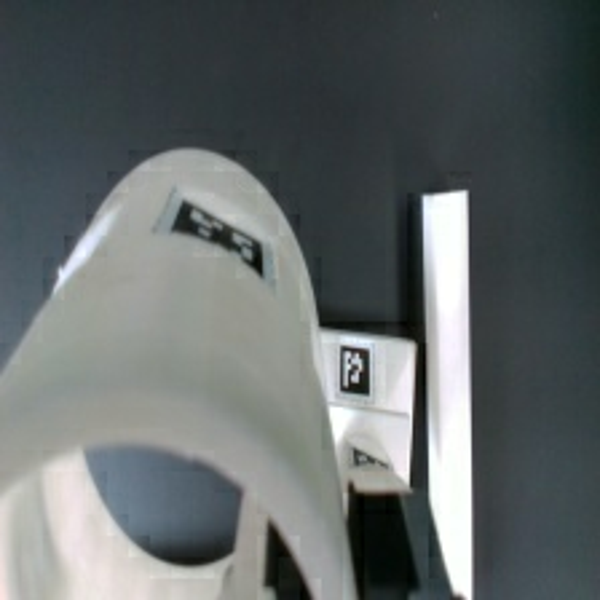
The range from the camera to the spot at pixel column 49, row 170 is 30 cm.
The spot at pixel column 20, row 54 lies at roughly 29 cm from the camera.
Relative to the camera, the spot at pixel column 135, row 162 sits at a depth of 30 cm.
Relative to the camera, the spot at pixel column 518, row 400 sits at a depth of 31 cm.
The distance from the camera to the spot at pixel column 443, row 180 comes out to 30 cm.
